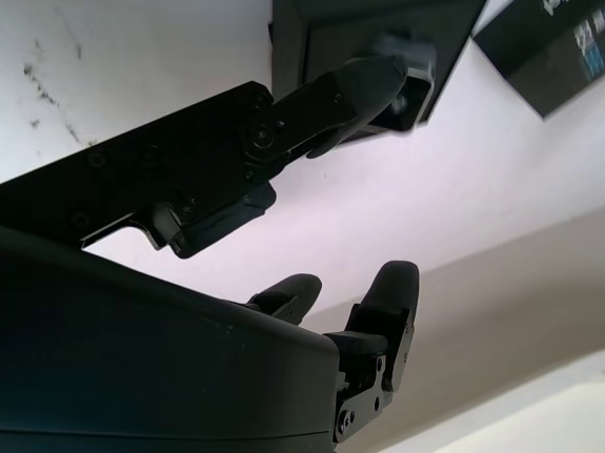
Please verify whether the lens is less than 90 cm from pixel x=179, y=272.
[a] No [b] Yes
[b]
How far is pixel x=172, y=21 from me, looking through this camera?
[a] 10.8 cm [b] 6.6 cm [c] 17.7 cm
[c]
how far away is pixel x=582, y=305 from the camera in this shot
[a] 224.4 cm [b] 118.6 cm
[b]
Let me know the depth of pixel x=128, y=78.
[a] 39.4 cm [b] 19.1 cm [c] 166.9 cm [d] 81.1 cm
[b]
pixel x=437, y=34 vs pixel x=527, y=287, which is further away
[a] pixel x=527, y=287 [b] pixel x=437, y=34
[a]
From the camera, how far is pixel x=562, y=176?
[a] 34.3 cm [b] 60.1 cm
[b]
